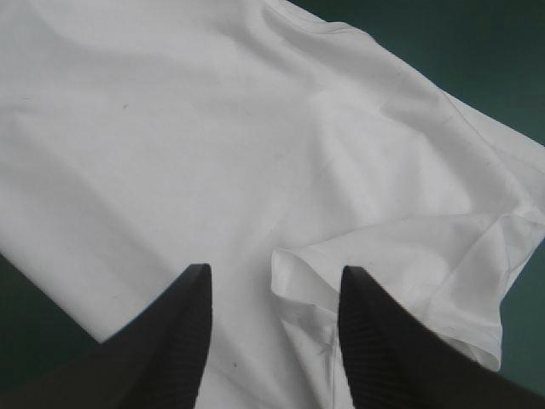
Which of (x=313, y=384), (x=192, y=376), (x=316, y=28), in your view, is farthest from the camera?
(x=316, y=28)

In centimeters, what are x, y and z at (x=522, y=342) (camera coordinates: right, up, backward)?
(17.7, -9.7, -30.6)

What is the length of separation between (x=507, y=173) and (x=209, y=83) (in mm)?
256

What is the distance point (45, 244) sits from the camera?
32.7 centimetres

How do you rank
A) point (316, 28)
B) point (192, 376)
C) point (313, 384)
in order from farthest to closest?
point (316, 28) → point (313, 384) → point (192, 376)

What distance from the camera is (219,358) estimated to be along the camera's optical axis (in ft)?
0.995

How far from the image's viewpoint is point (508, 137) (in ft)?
1.143

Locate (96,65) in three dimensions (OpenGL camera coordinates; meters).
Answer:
(-0.155, 0.123, -0.369)

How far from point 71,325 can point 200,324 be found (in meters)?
0.248

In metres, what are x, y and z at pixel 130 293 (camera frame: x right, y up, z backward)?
(-0.105, -0.065, -0.316)

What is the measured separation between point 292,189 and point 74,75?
8.54 inches

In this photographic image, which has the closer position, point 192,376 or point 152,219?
point 192,376

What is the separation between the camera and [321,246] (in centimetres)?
32.2

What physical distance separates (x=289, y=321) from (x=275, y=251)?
5.0 cm

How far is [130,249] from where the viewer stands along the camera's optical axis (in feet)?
1.065

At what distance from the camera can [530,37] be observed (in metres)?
0.375

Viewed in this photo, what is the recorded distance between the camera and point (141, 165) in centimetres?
34.3

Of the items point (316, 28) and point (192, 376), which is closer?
point (192, 376)

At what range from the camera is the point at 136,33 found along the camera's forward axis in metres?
0.377

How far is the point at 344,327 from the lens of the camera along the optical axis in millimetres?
115

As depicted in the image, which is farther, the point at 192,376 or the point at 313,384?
the point at 313,384

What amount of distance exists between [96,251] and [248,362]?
0.141 metres

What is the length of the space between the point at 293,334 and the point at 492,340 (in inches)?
5.26
